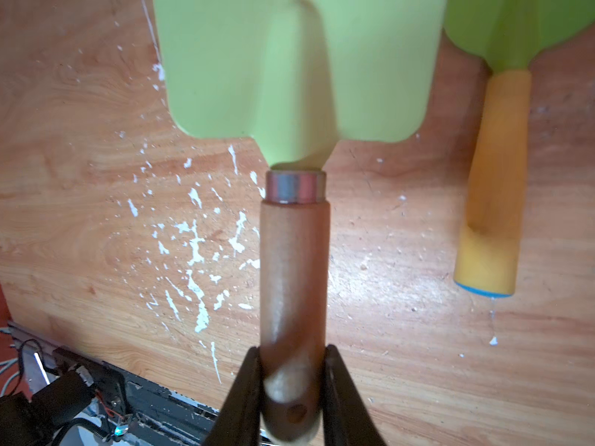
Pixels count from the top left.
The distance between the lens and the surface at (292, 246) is 7 cm.
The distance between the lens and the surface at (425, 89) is 7 cm.
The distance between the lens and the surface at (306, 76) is 7 cm.
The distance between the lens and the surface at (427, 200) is 16 cm.
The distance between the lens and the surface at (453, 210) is 15 cm.
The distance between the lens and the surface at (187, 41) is 7 cm.
